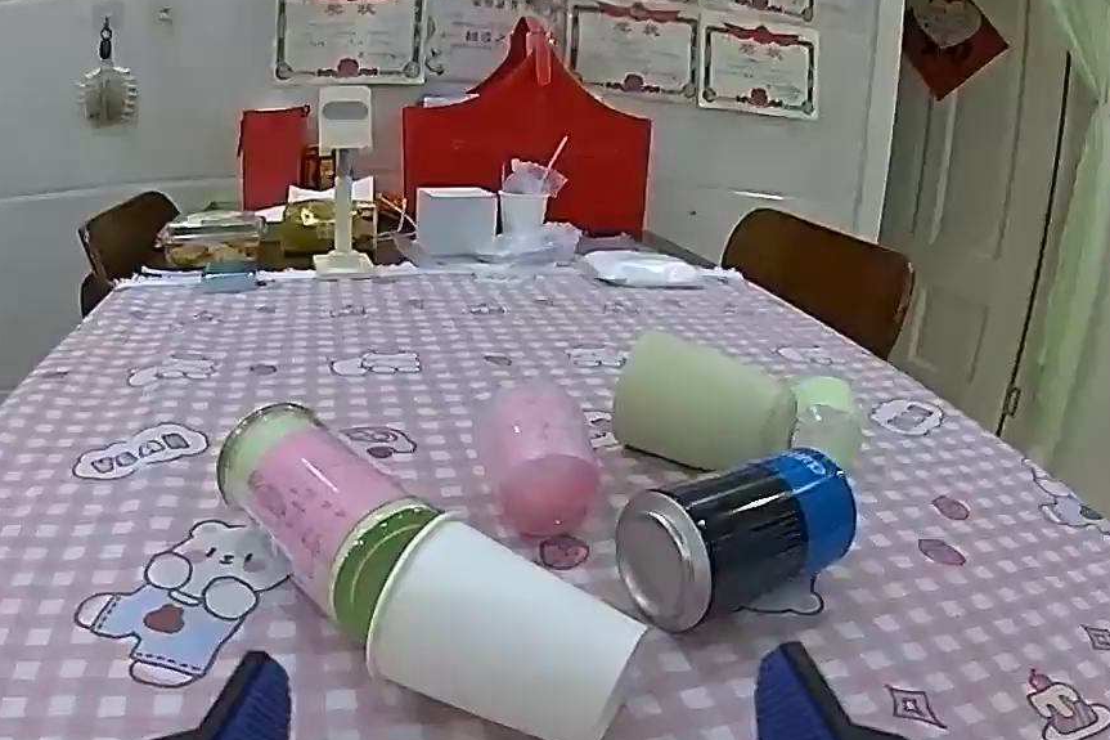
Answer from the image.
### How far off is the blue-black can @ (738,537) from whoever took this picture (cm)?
approx. 33.5 cm

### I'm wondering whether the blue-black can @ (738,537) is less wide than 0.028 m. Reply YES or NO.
NO

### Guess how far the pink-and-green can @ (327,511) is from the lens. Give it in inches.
approx. 12.8 in

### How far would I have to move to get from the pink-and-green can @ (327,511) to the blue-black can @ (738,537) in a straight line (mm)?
approx. 176 mm

